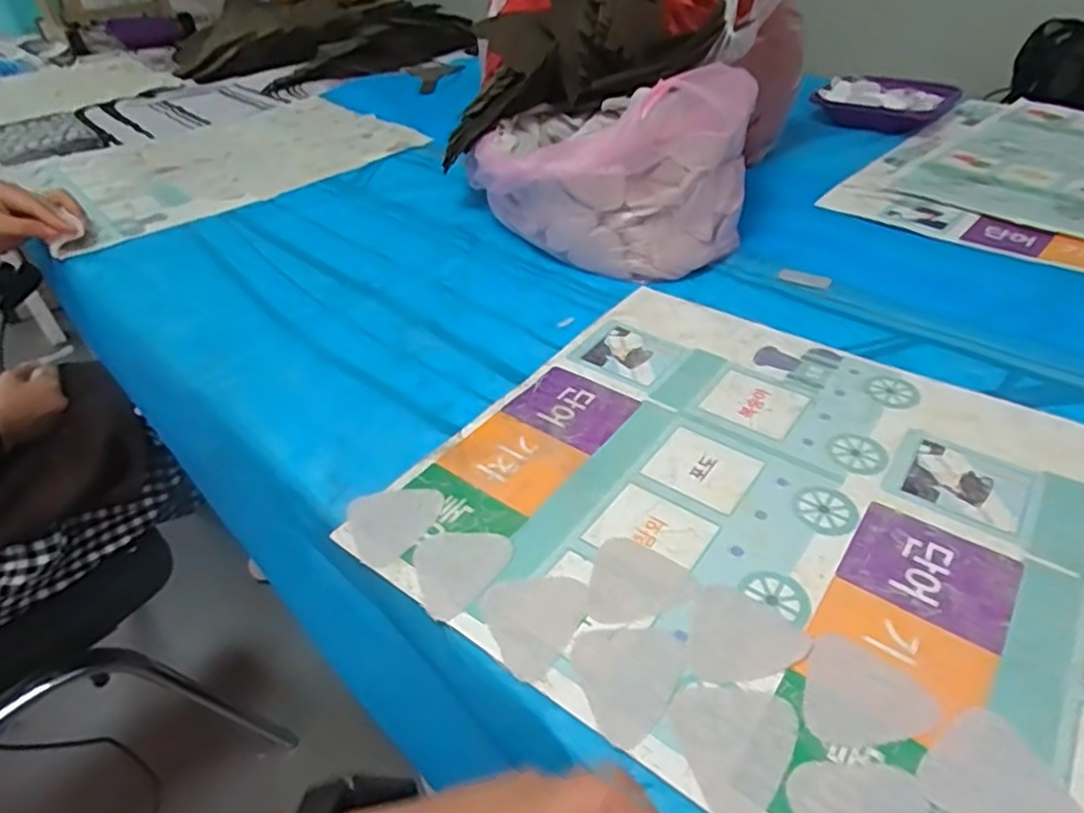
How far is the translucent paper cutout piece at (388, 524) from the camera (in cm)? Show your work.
Edge pixels: (347, 512), (440, 512)
Physical size: about 6.1 cm
Size in the image = 440 - 347 = 93 px
Focal length: about 660 px
Depth = focal length * physical size / size in the image = 660 * 6.1 / 93 = 43.3 cm
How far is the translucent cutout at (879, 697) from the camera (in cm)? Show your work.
Edge pixels: (802, 712), (939, 712)
Physical size: about 6.9 cm
Size in the image = 939 - 802 = 137 px
Depth = focal length * physical size / size in the image = 660 * 6.9 / 137 = 33.2 cm
